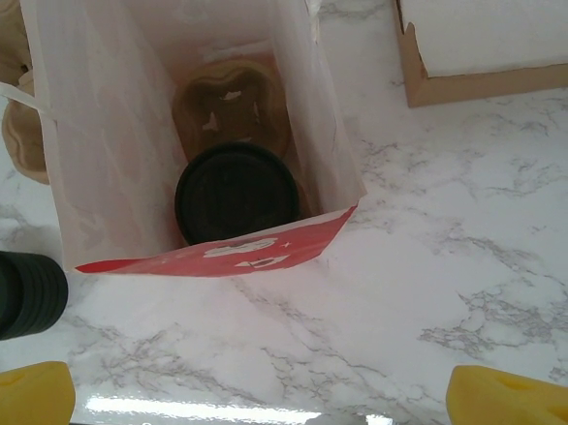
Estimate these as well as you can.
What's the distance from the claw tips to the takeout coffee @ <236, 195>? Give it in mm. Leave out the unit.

183

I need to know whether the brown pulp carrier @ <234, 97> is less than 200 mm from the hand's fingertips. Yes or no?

No

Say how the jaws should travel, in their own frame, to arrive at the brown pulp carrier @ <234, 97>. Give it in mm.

left by 28 / up by 39 / forward by 338

